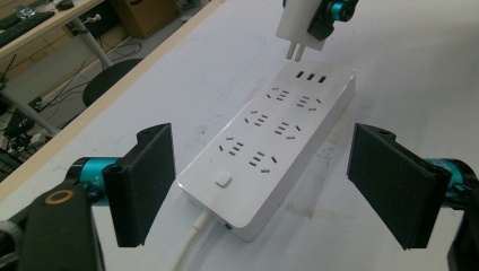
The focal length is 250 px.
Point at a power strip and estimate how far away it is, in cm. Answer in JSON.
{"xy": [238, 178], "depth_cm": 21.5}
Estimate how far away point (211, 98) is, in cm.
35.2
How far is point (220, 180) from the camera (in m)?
0.216
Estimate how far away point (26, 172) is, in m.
0.375
